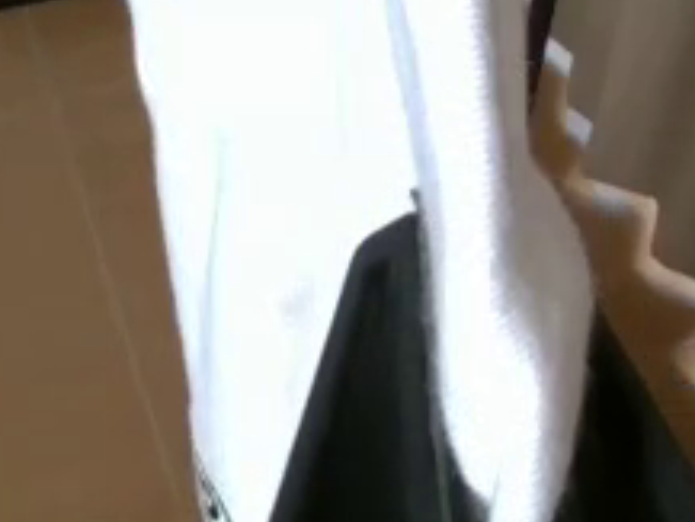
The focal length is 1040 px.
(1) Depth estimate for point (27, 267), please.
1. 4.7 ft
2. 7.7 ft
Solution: 1. 4.7 ft
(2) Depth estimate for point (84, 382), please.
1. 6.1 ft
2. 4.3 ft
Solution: 2. 4.3 ft
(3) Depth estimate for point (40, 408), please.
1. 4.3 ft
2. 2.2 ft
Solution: 1. 4.3 ft
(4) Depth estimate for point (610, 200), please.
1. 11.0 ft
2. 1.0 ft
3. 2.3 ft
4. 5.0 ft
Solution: 4. 5.0 ft
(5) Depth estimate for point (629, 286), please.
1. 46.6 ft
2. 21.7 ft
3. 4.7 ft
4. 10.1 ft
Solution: 3. 4.7 ft
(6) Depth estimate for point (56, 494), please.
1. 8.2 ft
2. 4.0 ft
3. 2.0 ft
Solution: 2. 4.0 ft
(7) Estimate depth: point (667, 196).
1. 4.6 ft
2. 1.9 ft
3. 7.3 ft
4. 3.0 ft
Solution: 1. 4.6 ft
